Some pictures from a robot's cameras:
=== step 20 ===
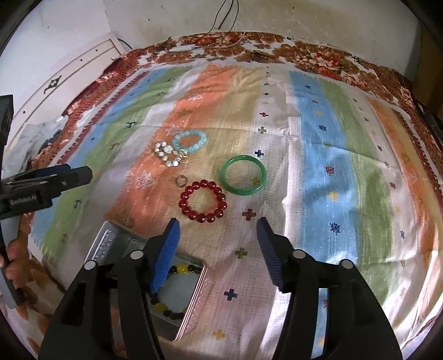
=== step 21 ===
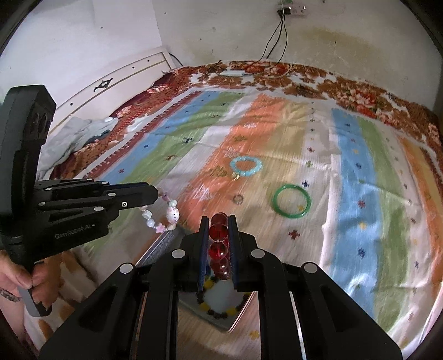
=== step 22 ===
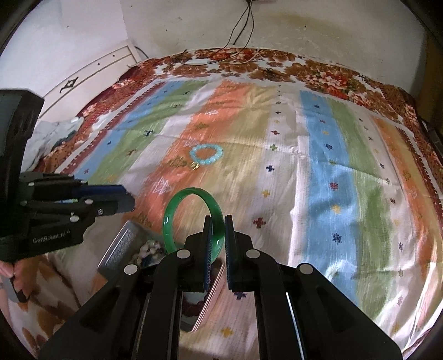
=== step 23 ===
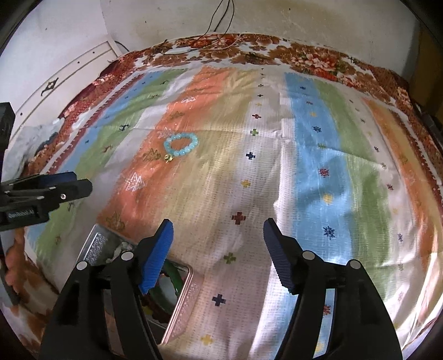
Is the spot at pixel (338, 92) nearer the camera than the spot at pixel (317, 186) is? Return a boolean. false
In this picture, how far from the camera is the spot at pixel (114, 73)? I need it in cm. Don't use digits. seventy centimetres
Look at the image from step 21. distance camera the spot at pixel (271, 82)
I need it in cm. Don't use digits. seventy-four centimetres
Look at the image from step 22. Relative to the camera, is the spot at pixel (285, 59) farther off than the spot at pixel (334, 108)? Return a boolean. true
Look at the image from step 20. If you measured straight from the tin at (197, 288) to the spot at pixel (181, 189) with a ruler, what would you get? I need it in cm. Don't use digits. seventeen centimetres
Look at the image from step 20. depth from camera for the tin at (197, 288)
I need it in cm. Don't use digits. thirteen centimetres
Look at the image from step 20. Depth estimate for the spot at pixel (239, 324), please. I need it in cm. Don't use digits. fifteen centimetres
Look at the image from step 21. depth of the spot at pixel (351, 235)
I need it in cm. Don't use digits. twenty-three centimetres
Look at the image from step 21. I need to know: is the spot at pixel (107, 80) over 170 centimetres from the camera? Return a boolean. false
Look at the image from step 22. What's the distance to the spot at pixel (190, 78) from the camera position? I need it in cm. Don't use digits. seventy centimetres
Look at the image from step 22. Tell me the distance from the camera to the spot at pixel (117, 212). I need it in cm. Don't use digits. thirteen centimetres
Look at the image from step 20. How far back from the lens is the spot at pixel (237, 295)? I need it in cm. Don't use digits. seventeen centimetres
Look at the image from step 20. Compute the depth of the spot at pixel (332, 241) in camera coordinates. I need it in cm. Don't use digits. twenty centimetres
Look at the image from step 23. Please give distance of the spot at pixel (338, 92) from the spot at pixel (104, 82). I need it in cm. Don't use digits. one hundred twelve centimetres
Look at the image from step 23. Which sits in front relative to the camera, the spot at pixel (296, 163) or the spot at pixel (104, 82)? the spot at pixel (296, 163)
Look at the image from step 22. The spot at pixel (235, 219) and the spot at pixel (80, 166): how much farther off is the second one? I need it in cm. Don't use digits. twelve centimetres
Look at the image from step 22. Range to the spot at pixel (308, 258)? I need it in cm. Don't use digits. twenty-one centimetres
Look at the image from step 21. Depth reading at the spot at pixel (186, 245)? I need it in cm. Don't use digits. nine centimetres
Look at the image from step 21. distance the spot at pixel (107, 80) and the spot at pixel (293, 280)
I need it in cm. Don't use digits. one hundred twenty centimetres
